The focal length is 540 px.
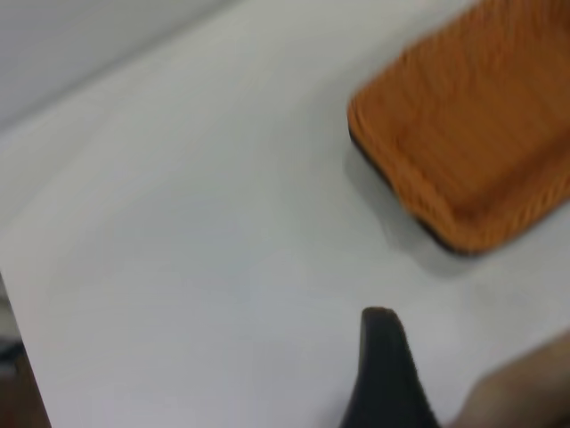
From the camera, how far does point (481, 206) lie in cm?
58.1

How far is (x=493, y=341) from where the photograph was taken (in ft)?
1.862

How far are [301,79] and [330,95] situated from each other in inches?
1.73

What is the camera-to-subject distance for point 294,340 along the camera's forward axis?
0.599 metres

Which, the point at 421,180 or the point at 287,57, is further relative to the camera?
the point at 287,57

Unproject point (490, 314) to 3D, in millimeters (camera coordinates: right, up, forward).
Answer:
(208, -98, 575)

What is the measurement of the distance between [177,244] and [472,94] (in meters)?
0.381

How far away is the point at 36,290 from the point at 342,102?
1.423ft

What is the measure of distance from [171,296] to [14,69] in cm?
33.9

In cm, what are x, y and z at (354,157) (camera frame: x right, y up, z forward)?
(7.4, 7.5, 64.4)

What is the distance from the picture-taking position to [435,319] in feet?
1.910

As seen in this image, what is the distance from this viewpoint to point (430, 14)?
675mm

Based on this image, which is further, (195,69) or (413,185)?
(195,69)

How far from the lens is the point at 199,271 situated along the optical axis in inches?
25.05

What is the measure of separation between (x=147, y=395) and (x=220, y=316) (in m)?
0.115

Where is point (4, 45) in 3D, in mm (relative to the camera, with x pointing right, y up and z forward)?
(-331, 202, 634)

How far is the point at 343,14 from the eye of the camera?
2.284 feet

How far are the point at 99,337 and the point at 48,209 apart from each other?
0.179 metres

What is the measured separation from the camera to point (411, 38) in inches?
26.40

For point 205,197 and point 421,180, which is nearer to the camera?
point 421,180

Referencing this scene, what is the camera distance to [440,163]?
60.6 cm
